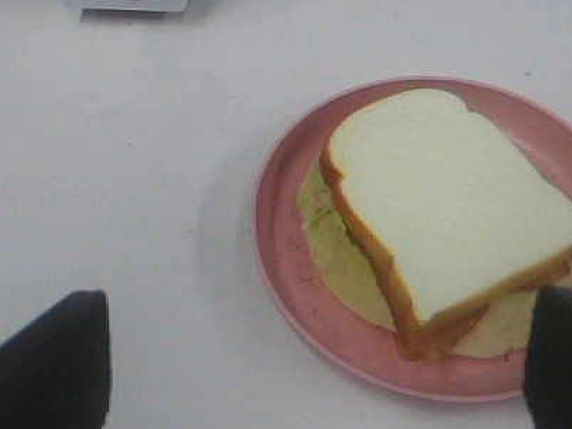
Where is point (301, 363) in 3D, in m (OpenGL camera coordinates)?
(0.008, -0.075, -0.371)

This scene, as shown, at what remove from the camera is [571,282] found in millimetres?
370

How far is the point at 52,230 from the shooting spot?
42.8cm

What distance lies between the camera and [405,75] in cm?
49.1

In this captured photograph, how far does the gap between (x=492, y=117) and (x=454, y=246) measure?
0.129 metres

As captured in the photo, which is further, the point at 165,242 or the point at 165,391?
the point at 165,242

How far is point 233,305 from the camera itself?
39.2 centimetres

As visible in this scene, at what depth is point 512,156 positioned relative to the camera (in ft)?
1.253

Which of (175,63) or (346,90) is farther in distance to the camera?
(175,63)

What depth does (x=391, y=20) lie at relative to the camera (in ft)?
1.731

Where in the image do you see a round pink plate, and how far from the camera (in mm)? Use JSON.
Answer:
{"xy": [292, 255], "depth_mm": 399}

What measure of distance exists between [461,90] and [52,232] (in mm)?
262

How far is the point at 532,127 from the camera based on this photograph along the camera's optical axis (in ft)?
1.420

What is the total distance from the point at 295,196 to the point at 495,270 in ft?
0.415

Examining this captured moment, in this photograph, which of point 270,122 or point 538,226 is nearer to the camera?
point 538,226

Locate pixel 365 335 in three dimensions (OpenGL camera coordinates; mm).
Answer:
(41, -61, -370)

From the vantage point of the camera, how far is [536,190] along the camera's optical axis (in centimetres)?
36.9

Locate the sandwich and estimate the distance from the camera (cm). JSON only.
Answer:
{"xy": [448, 215], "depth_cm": 36.0}

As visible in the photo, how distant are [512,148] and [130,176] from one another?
0.230 m
